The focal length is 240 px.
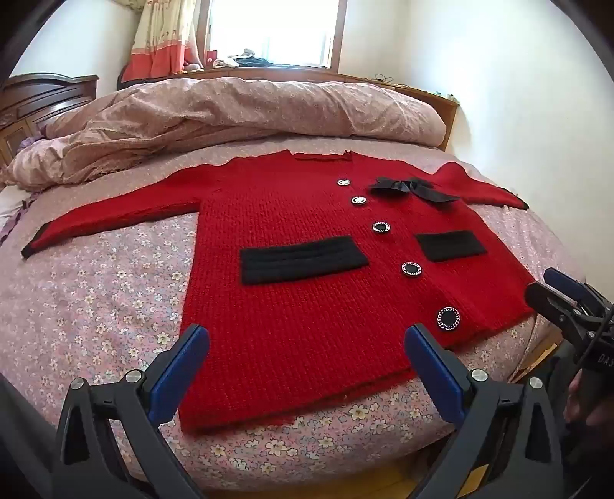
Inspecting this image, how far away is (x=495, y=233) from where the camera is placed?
29.6 cm

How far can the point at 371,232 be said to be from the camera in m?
0.267

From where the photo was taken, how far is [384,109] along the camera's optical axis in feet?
2.113

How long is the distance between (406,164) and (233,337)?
51.6 cm

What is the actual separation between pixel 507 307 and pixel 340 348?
0.212 metres

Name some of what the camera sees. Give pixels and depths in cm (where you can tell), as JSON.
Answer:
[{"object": "floral pink bedsheet", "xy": [96, 306]}, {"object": "rolled pink quilt", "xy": [249, 111], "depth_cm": 48.5}, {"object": "small red knit cardigan", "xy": [307, 299], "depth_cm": 19.0}, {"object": "black bow", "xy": [410, 188], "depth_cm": 37.5}]

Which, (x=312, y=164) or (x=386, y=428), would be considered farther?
(x=312, y=164)

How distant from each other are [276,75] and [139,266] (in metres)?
2.312

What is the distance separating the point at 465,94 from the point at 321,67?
1585 millimetres

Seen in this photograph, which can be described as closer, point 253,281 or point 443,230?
point 253,281

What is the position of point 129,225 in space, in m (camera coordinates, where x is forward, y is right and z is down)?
(0.254, -0.243, -0.045)

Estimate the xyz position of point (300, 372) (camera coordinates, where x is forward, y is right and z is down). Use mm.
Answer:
(144, -5, 76)

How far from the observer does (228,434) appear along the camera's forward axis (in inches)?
4.39

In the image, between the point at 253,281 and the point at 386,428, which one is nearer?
the point at 386,428

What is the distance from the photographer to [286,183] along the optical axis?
1.150ft

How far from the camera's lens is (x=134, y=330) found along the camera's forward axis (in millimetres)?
152

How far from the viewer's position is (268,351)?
6.06 inches

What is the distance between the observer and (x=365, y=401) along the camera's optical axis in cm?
13.6
